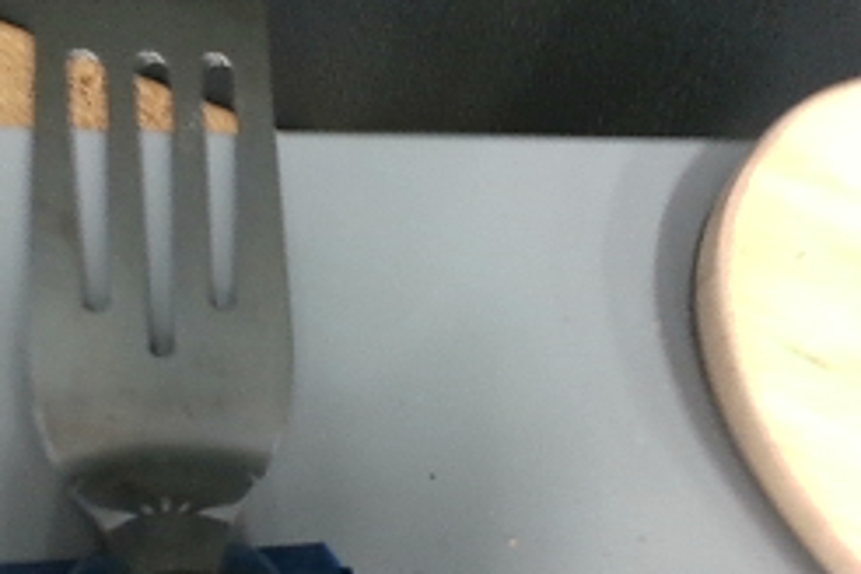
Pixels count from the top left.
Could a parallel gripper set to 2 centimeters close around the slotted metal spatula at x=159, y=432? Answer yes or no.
no
